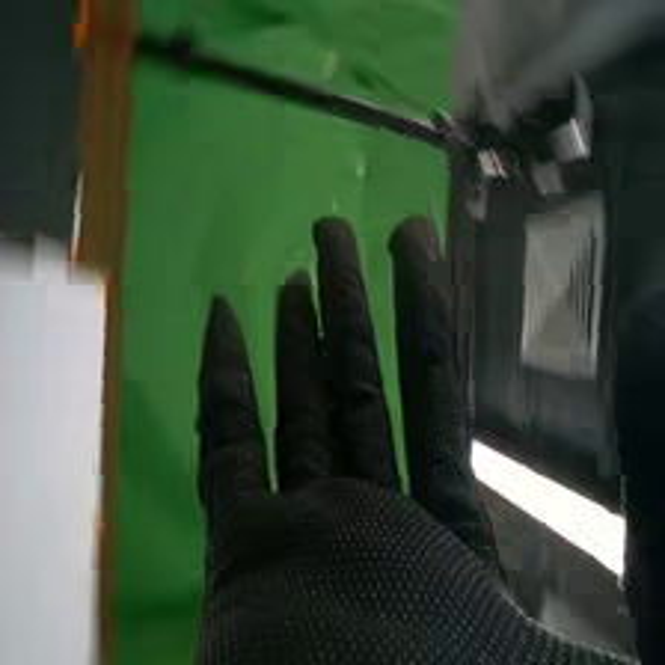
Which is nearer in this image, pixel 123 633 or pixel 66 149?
pixel 66 149

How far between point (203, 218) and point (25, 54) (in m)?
1.064

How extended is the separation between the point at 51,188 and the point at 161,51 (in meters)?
0.220

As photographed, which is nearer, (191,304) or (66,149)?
(66,149)

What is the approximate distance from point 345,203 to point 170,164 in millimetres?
688

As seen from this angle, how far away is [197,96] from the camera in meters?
1.292

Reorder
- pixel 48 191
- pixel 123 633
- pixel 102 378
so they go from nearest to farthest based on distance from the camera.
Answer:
pixel 48 191
pixel 102 378
pixel 123 633

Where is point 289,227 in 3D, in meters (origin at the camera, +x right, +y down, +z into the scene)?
(-0.187, -0.234, 1.354)

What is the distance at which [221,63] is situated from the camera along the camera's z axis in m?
0.461

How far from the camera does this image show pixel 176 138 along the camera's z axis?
1.262 m

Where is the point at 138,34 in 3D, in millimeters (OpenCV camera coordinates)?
(-256, -216, 430)

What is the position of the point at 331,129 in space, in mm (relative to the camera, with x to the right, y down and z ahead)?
(-20, -485, 1437)

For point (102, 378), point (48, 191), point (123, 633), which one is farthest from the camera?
point (123, 633)

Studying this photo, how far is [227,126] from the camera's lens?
1310mm

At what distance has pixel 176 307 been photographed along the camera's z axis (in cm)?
123.0

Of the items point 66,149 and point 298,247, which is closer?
point 66,149

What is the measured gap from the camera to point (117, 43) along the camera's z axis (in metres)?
0.373

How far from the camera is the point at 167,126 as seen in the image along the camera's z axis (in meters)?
1.259

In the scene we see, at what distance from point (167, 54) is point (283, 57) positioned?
1.000 metres

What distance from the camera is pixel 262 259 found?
51.85 inches

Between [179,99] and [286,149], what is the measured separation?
0.416m

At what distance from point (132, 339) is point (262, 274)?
48.2 cm

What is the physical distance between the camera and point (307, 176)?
1.389m
